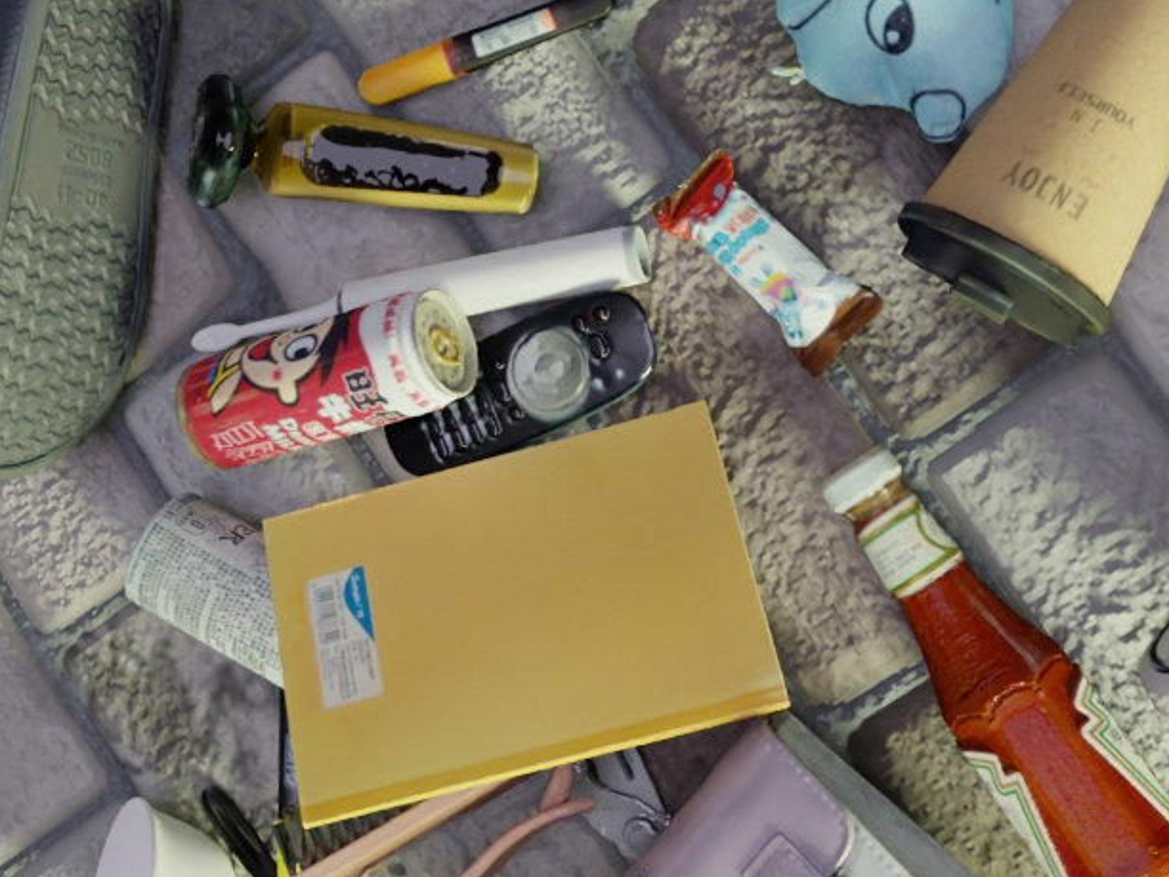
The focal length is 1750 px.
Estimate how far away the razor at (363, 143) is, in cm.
79.0
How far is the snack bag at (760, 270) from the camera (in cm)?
75.5
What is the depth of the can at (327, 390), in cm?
78.5
